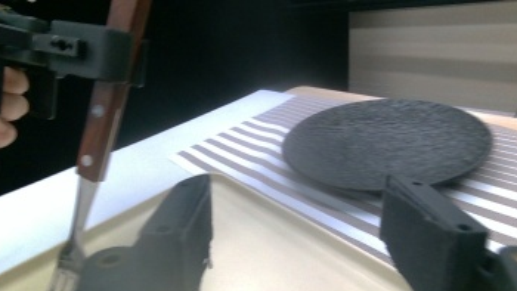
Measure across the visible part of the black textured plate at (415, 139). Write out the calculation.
True size ≈ 19.8 cm
Opposite edges: (284, 154), (490, 133)
Apparent size = √((490 − 284)² + (154 − 133)²) = 207 px
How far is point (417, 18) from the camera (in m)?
1.335
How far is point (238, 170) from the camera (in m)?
0.374
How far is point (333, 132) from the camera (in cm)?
39.3
